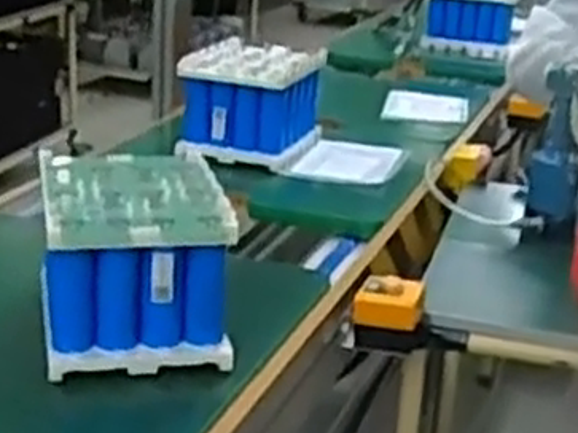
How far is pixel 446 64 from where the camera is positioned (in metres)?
2.639

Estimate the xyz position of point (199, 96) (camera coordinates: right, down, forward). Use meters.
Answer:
(-0.134, -0.181, 1.654)

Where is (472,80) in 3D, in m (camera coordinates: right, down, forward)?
(0.441, -0.328, 2.631)

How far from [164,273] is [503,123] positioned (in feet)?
4.462

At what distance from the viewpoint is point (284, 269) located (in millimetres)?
1389

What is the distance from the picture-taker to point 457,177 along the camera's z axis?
5.971 ft

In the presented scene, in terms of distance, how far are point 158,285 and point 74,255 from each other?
0.273 ft

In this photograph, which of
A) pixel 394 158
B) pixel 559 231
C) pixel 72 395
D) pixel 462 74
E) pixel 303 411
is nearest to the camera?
pixel 72 395

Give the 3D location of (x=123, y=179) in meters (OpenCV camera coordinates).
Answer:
(-0.169, -0.038, 1.125)

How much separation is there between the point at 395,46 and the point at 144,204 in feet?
5.544

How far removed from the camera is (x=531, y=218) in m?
1.591

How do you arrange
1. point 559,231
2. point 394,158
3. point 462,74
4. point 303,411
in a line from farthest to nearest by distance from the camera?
point 462,74
point 394,158
point 559,231
point 303,411

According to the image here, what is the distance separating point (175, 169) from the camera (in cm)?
115.5

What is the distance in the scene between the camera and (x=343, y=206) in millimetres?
1607

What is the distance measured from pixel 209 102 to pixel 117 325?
2.226 ft

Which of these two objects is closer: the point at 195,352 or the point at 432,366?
the point at 195,352

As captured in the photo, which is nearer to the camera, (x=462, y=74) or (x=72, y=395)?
(x=72, y=395)

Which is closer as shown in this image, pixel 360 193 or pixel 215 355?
pixel 215 355

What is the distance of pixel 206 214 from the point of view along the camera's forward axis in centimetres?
102.3

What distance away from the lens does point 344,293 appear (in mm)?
1259

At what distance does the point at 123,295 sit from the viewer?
3.369 ft

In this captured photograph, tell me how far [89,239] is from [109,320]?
9.3 centimetres
